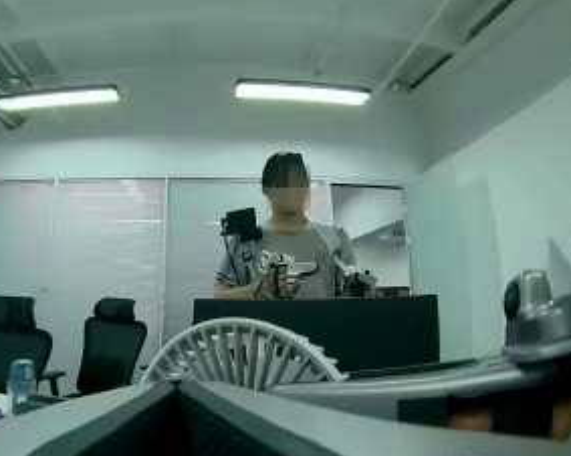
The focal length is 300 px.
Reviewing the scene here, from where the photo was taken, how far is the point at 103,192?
2566 mm

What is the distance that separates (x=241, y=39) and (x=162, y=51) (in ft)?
2.667

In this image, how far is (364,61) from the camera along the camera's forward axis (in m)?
3.301

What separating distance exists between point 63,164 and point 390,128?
11.991 ft

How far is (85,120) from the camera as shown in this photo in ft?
8.672

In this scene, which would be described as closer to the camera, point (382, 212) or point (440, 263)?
point (440, 263)

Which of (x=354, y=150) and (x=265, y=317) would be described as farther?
(x=354, y=150)

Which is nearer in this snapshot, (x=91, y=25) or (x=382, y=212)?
(x=91, y=25)

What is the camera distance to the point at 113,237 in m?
2.521

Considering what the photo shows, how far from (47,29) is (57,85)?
38.18 inches

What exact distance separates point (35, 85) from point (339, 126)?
121.37 inches

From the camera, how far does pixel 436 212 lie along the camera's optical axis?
9.983ft

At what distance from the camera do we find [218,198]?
2.899 metres

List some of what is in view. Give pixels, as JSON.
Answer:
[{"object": "fan grille", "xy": [241, 350]}, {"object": "person", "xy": [287, 251]}]

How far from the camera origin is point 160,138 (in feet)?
9.306

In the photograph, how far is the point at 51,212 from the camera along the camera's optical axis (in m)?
2.360

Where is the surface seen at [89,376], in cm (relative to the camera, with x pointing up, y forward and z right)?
(-102.8, 161.3, -123.4)

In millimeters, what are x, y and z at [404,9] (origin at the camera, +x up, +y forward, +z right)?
(1991, 2644, 1247)
